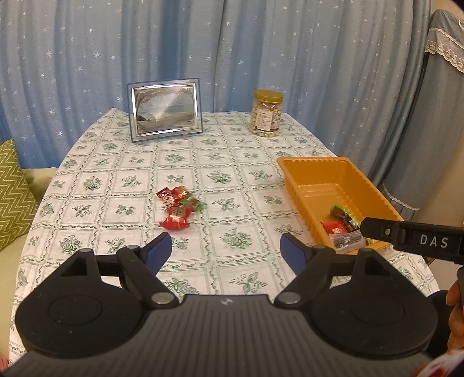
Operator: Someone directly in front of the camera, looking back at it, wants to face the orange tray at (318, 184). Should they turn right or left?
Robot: left
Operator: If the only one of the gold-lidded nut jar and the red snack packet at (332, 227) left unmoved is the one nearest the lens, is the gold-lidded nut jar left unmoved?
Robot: no
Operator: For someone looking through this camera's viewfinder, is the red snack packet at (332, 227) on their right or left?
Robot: right
